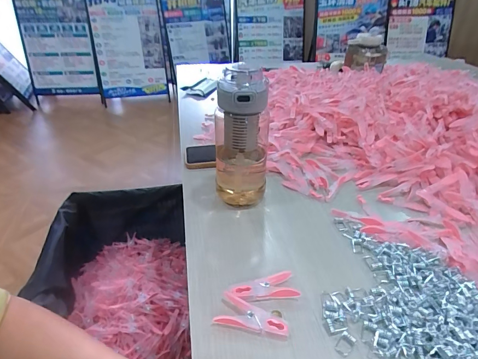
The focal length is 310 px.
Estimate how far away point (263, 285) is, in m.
0.360
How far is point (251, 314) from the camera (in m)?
0.333
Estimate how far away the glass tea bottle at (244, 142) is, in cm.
47.7
